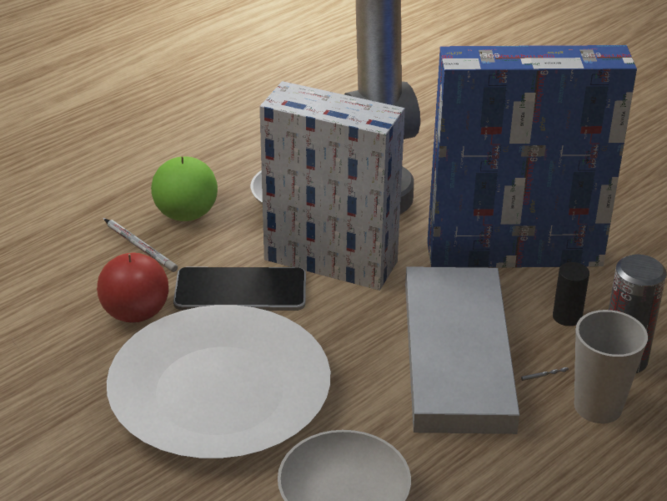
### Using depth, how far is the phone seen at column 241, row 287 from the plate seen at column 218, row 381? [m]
Roughly 0.16 meters.

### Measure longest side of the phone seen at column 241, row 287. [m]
Roughly 0.15 meters.

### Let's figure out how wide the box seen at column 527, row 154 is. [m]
Roughly 0.22 meters.

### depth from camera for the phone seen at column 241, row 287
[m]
Roughly 1.55 meters.

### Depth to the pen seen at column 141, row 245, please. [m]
Roughly 1.61 meters.

